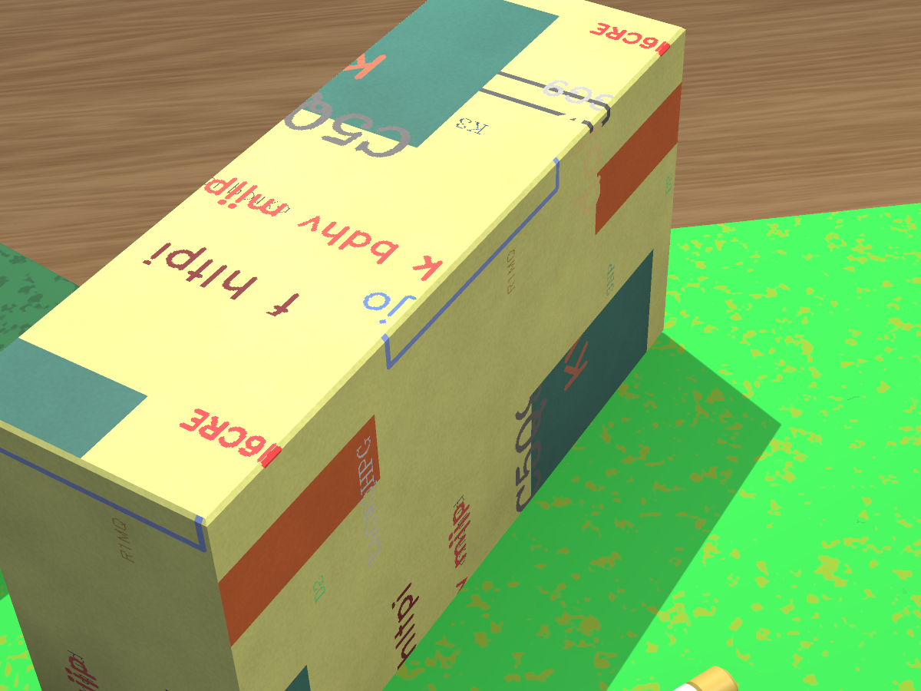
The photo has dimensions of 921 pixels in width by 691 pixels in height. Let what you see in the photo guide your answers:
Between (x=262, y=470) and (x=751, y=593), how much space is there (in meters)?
0.142

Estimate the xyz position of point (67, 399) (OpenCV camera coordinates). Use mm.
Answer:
(-69, 9, 280)

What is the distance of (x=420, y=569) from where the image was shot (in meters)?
0.340

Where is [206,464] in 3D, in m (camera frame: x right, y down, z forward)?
(-0.042, 0.020, 0.268)

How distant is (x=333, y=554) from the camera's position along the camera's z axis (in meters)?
0.302

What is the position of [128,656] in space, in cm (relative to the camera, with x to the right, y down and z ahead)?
(-6.3, 5.9, 30.5)

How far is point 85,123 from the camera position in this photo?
7.222ft

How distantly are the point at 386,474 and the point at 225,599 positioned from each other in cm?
5.0

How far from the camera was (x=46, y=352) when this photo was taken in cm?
29.0

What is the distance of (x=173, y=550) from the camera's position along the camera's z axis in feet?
0.883

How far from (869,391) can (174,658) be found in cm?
20.1

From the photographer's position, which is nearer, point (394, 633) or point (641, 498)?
point (394, 633)

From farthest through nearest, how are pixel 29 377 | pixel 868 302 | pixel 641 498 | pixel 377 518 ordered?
pixel 868 302, pixel 641 498, pixel 377 518, pixel 29 377

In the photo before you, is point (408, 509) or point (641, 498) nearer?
point (408, 509)

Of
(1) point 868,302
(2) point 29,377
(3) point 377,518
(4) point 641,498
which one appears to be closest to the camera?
(2) point 29,377

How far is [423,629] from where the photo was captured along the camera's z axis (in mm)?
354

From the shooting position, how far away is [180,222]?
318 mm

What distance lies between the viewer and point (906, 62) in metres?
2.257

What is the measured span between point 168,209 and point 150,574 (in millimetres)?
1810

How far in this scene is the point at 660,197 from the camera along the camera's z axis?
392mm

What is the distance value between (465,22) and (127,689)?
16.8cm

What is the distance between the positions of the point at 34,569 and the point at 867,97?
203.1cm

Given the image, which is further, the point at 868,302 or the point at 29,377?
the point at 868,302
